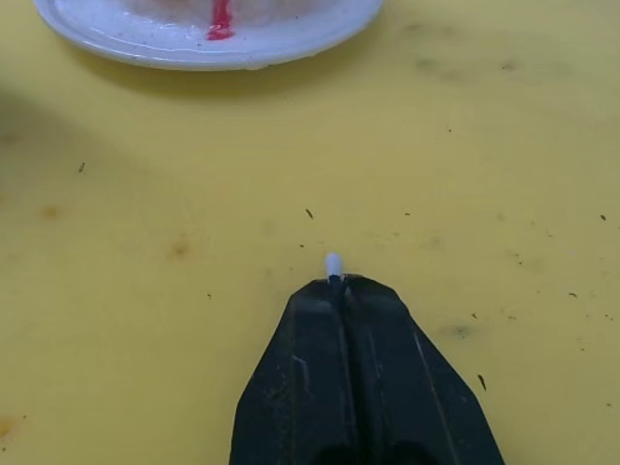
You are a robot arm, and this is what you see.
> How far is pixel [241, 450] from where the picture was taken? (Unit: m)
0.061m
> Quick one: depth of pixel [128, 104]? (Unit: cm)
14.8cm
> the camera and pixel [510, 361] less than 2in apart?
No
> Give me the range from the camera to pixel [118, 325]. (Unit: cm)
10.0cm
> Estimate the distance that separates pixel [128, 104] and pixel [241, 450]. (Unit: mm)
119mm
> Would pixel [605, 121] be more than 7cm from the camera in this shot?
Yes
